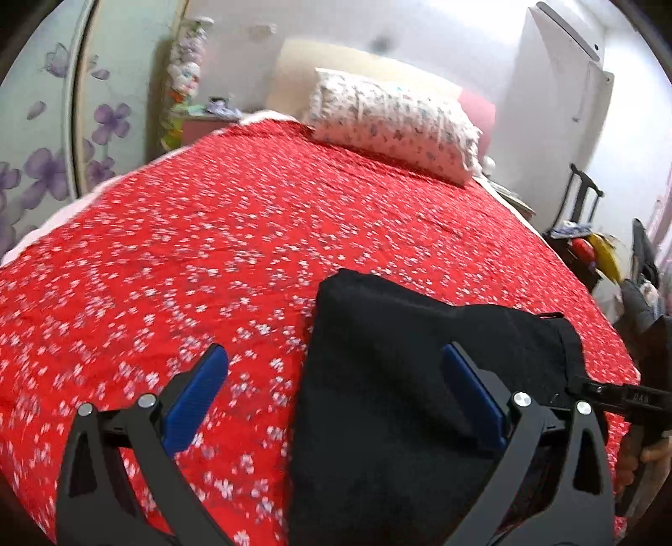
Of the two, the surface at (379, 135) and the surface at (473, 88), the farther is the surface at (473, 88).
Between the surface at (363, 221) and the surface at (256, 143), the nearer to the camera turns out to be the surface at (363, 221).
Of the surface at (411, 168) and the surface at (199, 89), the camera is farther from the surface at (199, 89).
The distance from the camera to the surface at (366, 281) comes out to 24.7 centimetres.
